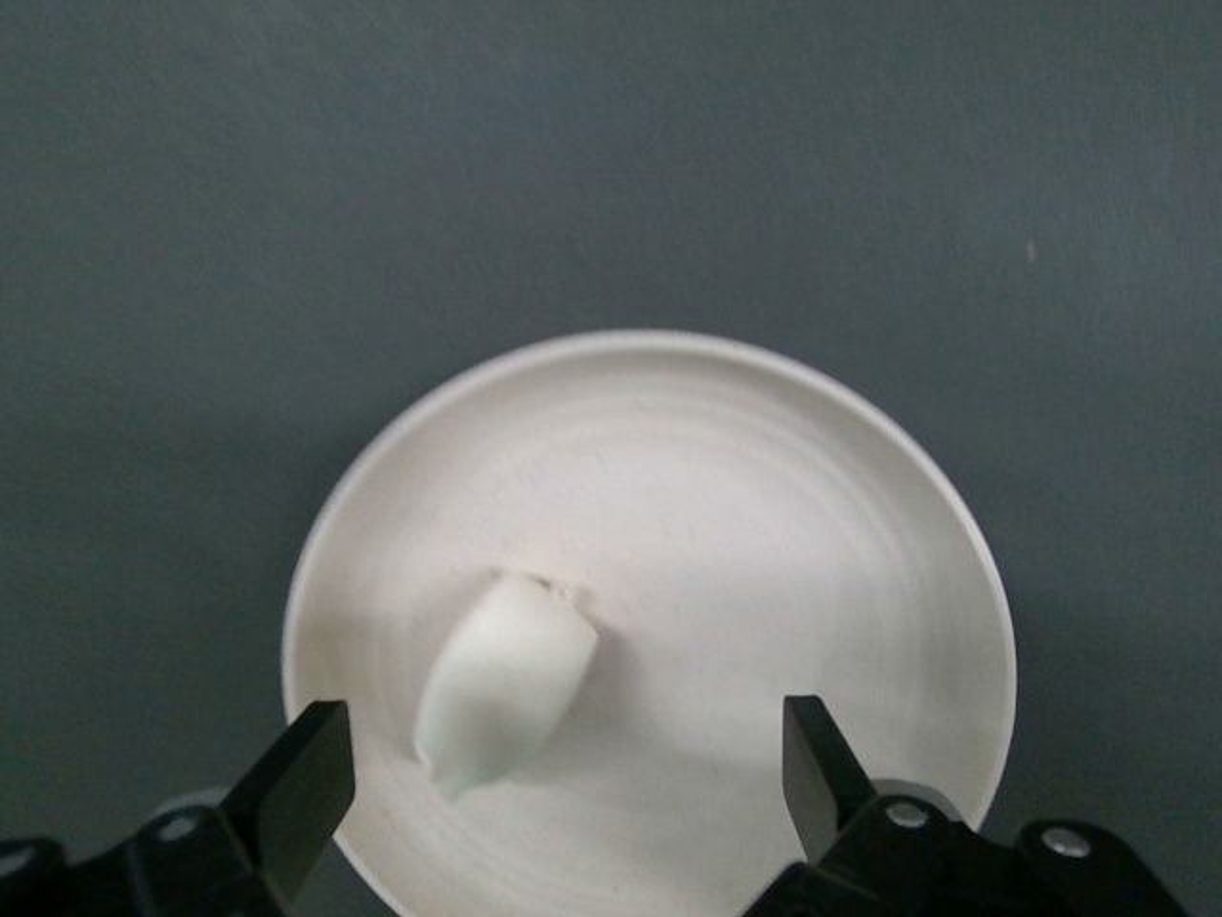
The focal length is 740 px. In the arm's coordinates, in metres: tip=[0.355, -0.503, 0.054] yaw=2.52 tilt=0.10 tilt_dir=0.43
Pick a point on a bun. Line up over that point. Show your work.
Bun: pixel (506, 681)
Spot straight below the gripper: (590, 646)
Error right in the picture ≈ -0.026 m
Error up in the picture ≈ -0.011 m
Picture right, in the arm's axes = (cos(yaw), sin(yaw)) = (cos(2.52), sin(2.52)) = (-0.813, 0.582)
Picture up, in the arm's axes = (-sin(yaw), cos(yaw)) = (-0.582, -0.813)
Move = error right · picture right + error up · picture up = -0.026 · (-0.813, 0.582) + (-0.011) · (-0.582, -0.813) = (0.028, -0.006) m
New position = tip + move = (0.355, -0.503) + (0.028, -0.006) = (0.383, -0.509) m
Length of the move = √(0.028² + (-0.006)²) = 0.029 m
Already lined up (within 0.02 m)? 0.029 ≥ 0.02, so no
